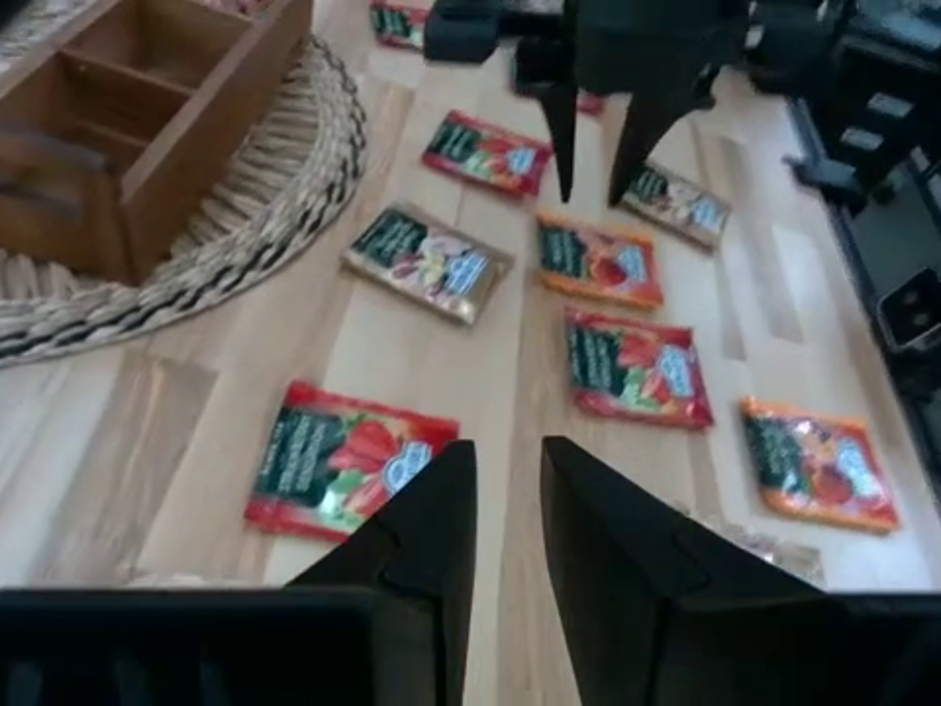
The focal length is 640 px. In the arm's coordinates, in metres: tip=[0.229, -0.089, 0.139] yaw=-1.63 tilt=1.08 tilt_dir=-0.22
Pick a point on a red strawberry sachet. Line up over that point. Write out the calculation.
Red strawberry sachet: pixel (636, 373)
Where the gripper would land: (359, 682)
Error right in the image ~ 0.125 m
Error up in the image ~ 0.151 m
Image right, in the arm's axes = (cos(yaw), sin(yaw)) = (cos(-1.63), sin(-1.63)) = (-0.059, -0.998)
Image up, in the arm's axes = (-sin(yaw), cos(yaw)) = (0.998, -0.059)
Move = error right * image right + error up * image up = 0.125 * (-0.059, -0.998) + 0.151 * (0.998, -0.059) = (0.143, -0.134) m
Target = tip + move = (0.229, -0.089) + (0.143, -0.134) = (0.372, -0.223) m
Length of the move = sqrt(0.143**2 + (-0.134)**2) = 0.196 m
Lined up to begin with (within 0.02 m)? 0.196 >= 0.02, so no
